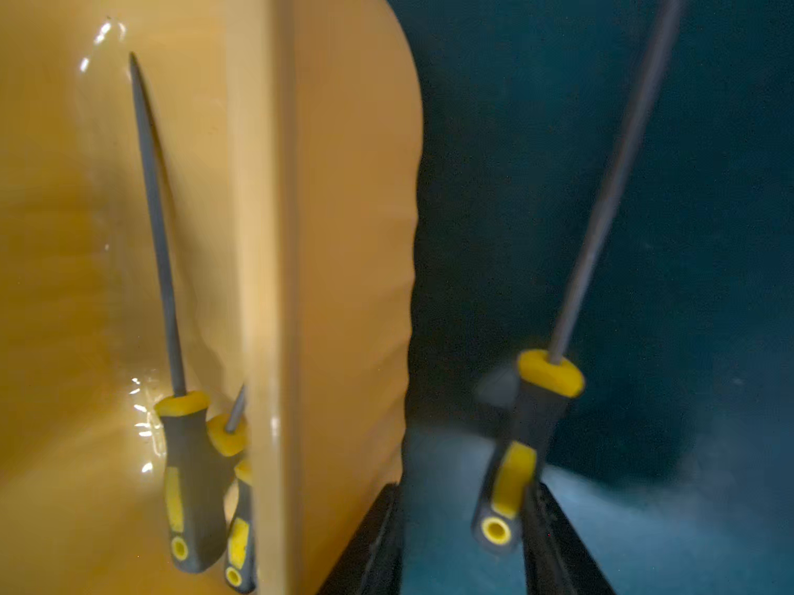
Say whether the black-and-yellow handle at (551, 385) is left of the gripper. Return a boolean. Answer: false
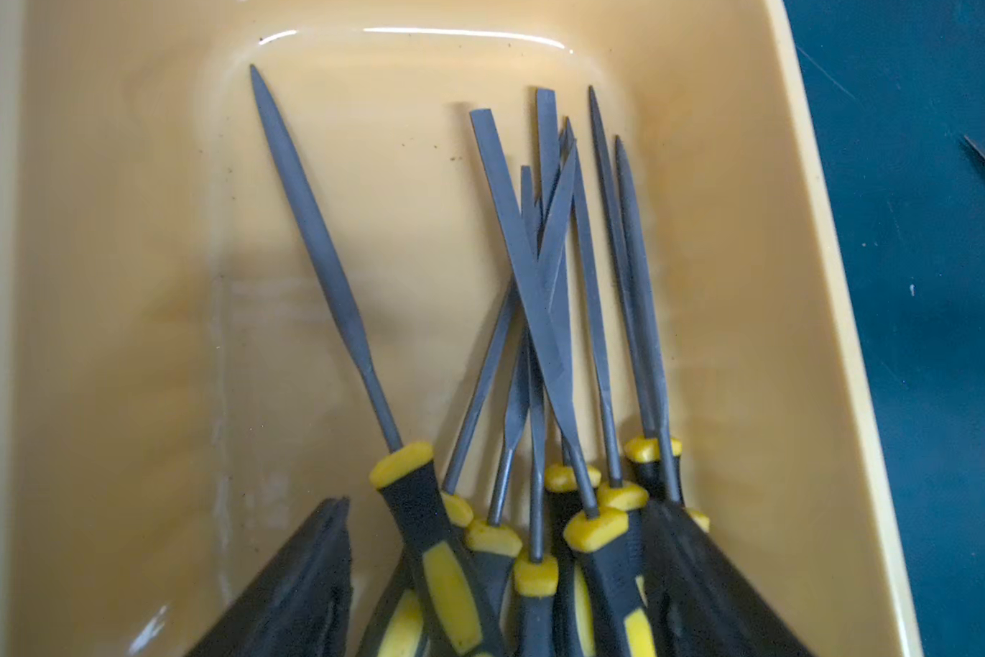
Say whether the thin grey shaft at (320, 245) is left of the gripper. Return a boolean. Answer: true
